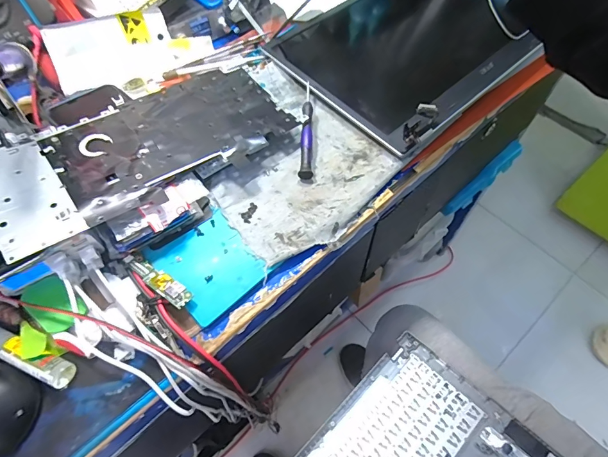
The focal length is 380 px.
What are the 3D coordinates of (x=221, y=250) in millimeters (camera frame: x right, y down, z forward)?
(-79, 21, 367)

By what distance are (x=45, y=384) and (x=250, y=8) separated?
1.658 feet

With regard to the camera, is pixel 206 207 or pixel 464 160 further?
pixel 464 160

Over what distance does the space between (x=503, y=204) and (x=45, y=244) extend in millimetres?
1326

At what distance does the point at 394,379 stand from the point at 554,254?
3.355 ft

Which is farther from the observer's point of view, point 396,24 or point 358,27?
point 396,24

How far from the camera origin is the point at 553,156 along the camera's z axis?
1.262m

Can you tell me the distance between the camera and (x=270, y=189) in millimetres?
403

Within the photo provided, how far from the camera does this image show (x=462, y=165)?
2.105ft

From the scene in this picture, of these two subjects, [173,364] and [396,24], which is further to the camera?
[396,24]

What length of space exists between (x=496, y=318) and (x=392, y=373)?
0.858 metres

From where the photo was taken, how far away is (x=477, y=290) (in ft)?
4.043

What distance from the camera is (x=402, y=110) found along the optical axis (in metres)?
1.047

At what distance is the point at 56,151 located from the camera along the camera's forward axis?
1.195 ft

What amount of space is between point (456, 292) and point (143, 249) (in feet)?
3.566

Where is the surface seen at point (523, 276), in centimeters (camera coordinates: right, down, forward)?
(71.3, 15.7, 123.9)

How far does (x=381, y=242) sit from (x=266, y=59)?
1.007ft

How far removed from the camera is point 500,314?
1208 mm

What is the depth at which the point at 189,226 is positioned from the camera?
1.254 ft

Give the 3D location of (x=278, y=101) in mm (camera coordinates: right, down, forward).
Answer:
(-32, -156, 467)

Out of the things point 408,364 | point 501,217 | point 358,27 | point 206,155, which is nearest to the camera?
point 206,155

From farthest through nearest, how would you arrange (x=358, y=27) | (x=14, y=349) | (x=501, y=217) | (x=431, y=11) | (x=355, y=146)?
1. (x=501, y=217)
2. (x=431, y=11)
3. (x=358, y=27)
4. (x=355, y=146)
5. (x=14, y=349)

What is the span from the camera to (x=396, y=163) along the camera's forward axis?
411mm
